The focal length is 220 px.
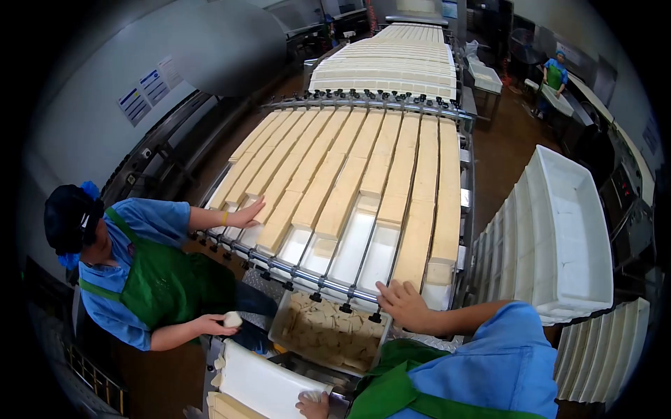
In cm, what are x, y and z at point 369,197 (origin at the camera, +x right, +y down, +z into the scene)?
(9.2, -7.1, 73.0)

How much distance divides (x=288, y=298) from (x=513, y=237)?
4.294 feet

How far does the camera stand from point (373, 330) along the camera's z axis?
1.17 metres

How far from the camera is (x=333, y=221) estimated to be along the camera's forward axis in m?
0.68

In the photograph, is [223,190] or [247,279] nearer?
[223,190]

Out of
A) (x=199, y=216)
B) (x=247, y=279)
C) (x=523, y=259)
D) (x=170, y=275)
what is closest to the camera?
(x=170, y=275)

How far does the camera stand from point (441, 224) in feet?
1.93

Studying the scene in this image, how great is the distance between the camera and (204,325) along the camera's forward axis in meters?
0.52

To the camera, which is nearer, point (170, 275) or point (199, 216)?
point (170, 275)

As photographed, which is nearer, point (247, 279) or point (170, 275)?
point (170, 275)

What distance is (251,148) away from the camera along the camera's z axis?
100.0 cm

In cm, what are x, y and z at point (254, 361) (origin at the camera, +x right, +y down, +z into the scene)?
(-30.7, 50.0, 57.9)

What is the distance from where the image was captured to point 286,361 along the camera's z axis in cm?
113.1

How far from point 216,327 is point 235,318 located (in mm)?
75

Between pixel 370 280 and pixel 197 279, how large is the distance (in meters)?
0.67

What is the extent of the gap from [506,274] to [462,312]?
0.61 metres

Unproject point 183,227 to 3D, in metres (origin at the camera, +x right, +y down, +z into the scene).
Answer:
(-0.590, 0.034, 0.635)

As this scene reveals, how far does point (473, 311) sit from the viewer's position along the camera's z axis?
1.208 ft

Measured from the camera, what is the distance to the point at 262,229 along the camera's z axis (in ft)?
2.40

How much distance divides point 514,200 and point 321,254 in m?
0.95

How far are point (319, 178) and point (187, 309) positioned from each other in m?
0.70

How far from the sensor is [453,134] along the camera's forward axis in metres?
0.79

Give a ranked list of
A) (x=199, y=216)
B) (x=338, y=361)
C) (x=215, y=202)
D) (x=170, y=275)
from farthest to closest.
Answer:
1. (x=338, y=361)
2. (x=215, y=202)
3. (x=199, y=216)
4. (x=170, y=275)
